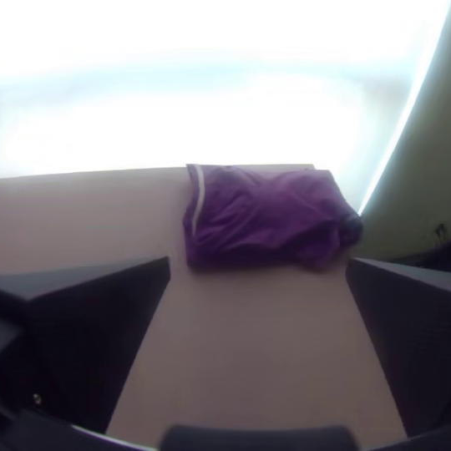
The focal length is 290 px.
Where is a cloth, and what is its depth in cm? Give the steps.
Position in the image: (266, 218)
Opposite edges: (185, 216), (359, 217)
Size in pixels = √((359 - 185)² + (217 - 216)²) = 174 px
Real size ≈ 27.6 cm
Distance = focal length · real size / size in pixels = 290 · 27.6 / 174 = 46.0 cm
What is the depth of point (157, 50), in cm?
53.6
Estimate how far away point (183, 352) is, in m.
0.324
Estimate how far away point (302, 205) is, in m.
0.462
